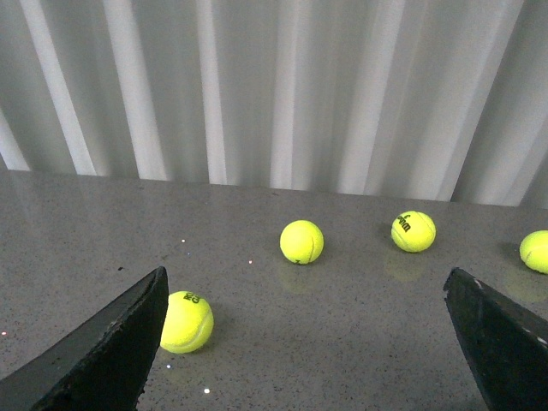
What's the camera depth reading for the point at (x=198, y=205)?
671mm
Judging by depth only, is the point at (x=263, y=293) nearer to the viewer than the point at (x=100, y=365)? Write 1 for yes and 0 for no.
0
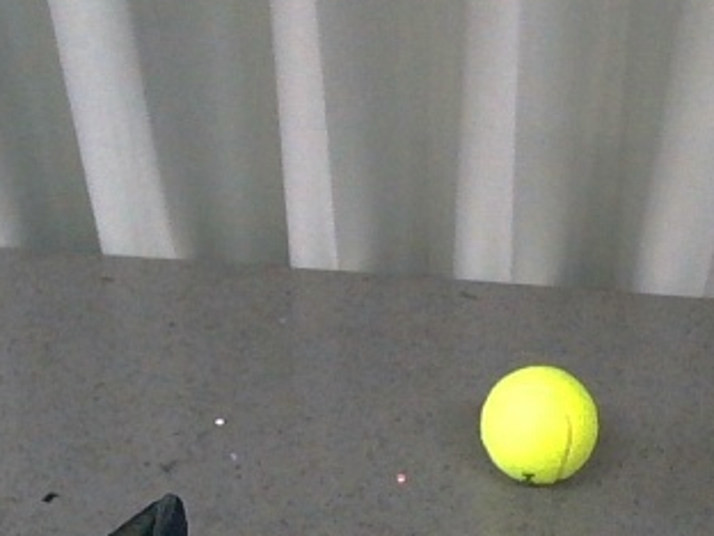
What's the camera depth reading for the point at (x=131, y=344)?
658mm
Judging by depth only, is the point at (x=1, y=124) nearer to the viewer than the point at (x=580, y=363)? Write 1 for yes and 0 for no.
0
